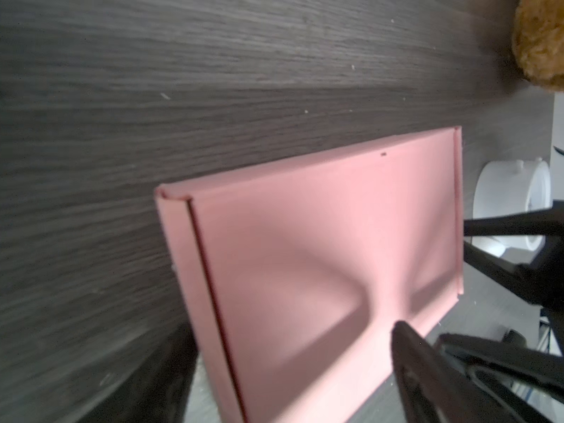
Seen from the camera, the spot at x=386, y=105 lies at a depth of 15.4 centimetres.
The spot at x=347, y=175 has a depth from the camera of 8.4 centimetres.
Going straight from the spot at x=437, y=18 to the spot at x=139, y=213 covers 23.8 centimetres.
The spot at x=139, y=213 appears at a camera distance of 9.1 centimetres.
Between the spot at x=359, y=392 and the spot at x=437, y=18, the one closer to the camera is the spot at x=359, y=392.
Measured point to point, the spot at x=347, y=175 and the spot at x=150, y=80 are 7.9 centimetres apart.
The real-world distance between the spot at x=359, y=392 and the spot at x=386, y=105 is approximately 15.2 centimetres.
